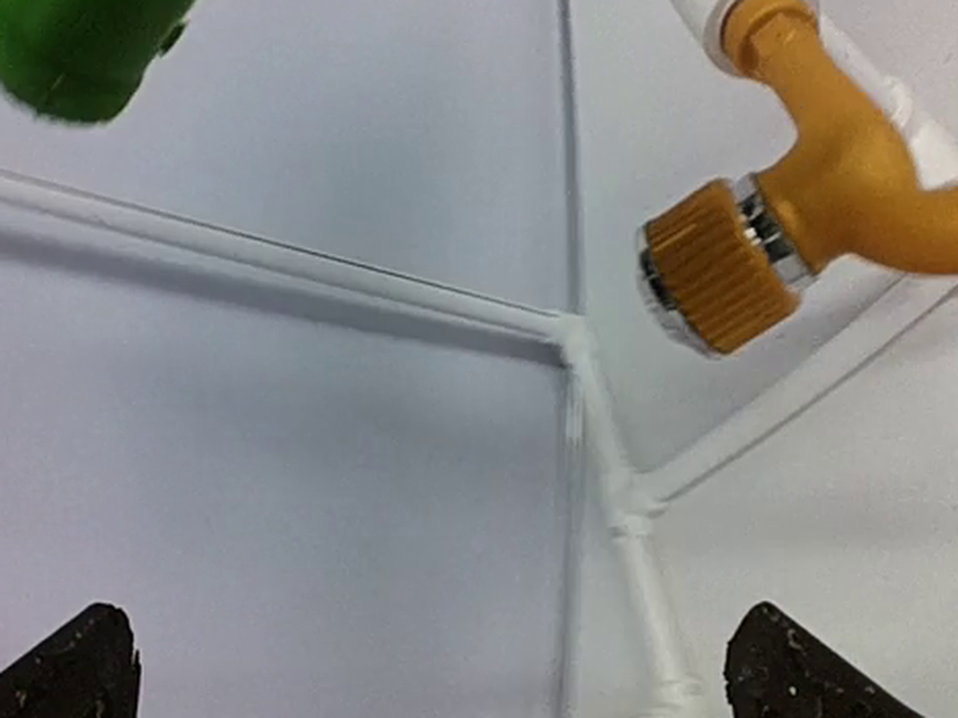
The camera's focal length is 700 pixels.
Looking down the gripper's axis, how far ahead of the tips is the fitting at (x=727, y=263)? -> approx. 70 millimeters
Determine if the fitting at (x=727, y=263) is positioned left of the end effector. Answer yes or no. -> no
